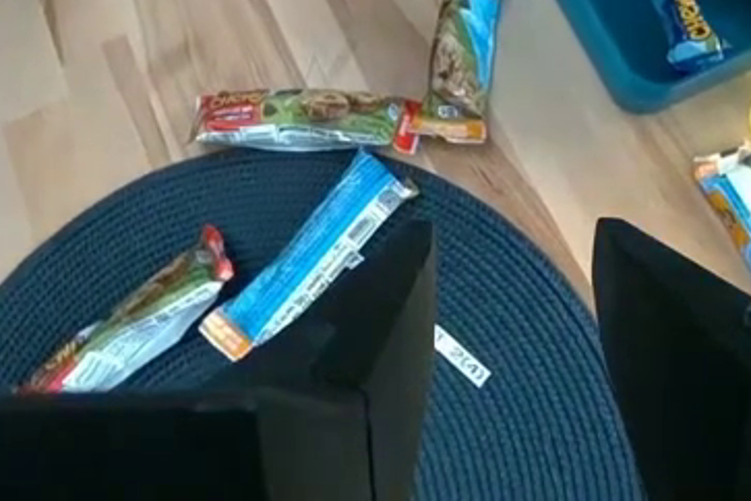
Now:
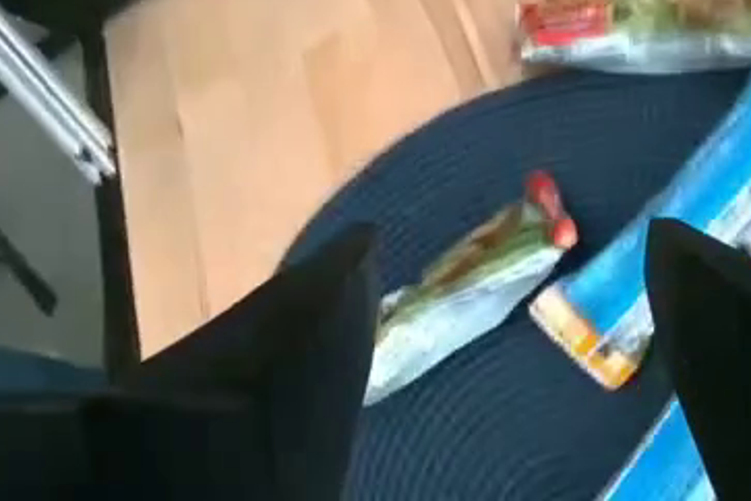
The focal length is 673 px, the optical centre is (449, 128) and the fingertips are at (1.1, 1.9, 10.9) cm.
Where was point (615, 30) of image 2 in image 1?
[266, 121]
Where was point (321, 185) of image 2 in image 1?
[24, 242]
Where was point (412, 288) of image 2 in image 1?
[104, 321]
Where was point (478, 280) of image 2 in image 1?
[159, 309]
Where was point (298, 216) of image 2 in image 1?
out of view
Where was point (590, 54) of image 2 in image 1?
[249, 137]
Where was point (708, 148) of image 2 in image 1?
[323, 205]
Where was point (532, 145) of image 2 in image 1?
[204, 205]
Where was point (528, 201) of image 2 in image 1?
[200, 248]
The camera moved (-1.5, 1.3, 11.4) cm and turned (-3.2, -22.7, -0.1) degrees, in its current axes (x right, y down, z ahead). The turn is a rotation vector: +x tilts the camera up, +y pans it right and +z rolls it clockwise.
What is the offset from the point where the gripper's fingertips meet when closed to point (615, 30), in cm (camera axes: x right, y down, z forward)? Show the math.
In image 1: (266, 121)
Lens distortion: small
With the camera's turn undone = (266, 121) rotated by (3.2, 22.7, 0.1) degrees = (537, 83)
Shift in x = 537 − 615 = -78 px
Pixels from centre = 537 − 449 = 88 px
Depth = (focal length × move right − pixels from centre × move ahead) ÷ shift = (673 × (-1.5) − 88 × 11.4) ÷ (-78) = (-1009.5 − 1003.2) ÷ (-78) = -2012.7 ÷ (-78) = 25.8 cm
Right of the camera = (x − centre x) × depth ÷ focal length = (615 − 449) × 25.8 ÷ 673 = 6.4 cm
Down from the camera = (y − centre y) × depth ÷ focal length = (30 − 128) × 25.8 ÷ 673 = -3.8 cm
From the fingertips = (right, down, depth) − fingertips = (6.4, -3.8, 25.8) − (1.1, 1.9, 10.9) = (5.3, -5.7, 14.9) cm
If I closed now, would that point be between the fingertips? no
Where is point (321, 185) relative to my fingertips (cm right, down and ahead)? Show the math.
In image 1: (24, 242)
Lens distortion: small, but the parallax is too slight for a reliable depth
Depth ≈ 32.3 cm
Right of the camera = (x − centre x) × depth ÷ focal length = (321 − 449) × 32.3 ÷ 673 = -6.1 cm
Down from the camera = (y − centre y) × depth ÷ focal length = (185 − 128) × 32.3 ÷ 673 = 2.7 cm
From the fingertips = (right, down, depth) − fingertips = (-6.1, 2.7, 32.3) − (1.1, 1.9, 10.9) = (-7.2, 0.8, 21.4) cm
If I closed now, would that point be between the fingertips? no
